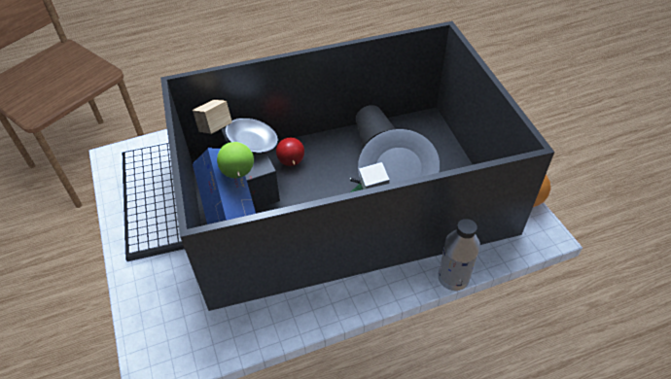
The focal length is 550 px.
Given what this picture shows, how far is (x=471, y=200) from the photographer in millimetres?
940

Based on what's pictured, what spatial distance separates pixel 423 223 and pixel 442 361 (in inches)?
41.24

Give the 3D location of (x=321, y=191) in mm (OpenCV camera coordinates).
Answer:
(-29, 5, 1146)

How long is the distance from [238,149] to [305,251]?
21.9 centimetres

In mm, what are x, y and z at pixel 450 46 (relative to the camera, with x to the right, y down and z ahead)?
(237, -296, 1169)

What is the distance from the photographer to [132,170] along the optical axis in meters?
1.178

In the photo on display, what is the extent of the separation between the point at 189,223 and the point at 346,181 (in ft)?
1.314

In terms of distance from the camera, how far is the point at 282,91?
115.4 cm

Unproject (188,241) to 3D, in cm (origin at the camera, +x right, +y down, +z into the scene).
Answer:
(-22.0, 7.8, 81.5)

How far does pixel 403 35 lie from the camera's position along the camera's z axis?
1.138 m

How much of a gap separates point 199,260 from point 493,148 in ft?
1.943

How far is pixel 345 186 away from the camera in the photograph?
115.5 centimetres

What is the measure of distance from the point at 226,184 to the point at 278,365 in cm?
102.7

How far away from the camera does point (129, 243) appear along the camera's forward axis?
1048 mm

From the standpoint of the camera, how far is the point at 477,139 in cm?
113.8

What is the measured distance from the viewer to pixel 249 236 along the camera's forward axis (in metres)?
0.847

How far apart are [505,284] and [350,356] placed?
2.066ft

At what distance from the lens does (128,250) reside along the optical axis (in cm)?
104.1
